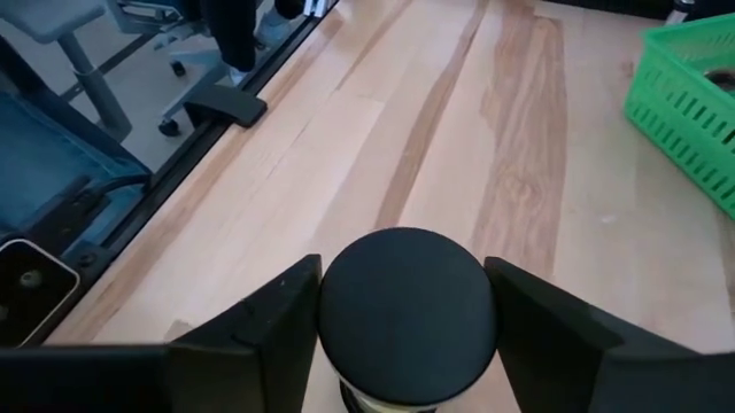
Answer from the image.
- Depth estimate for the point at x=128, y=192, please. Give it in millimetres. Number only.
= 231
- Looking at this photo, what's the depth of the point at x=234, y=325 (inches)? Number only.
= 2.6
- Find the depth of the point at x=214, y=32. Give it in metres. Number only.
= 1.077
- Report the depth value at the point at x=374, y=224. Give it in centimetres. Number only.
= 22.4
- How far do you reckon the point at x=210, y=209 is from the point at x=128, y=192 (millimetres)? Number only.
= 52
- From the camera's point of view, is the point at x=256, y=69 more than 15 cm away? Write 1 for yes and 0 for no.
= 1
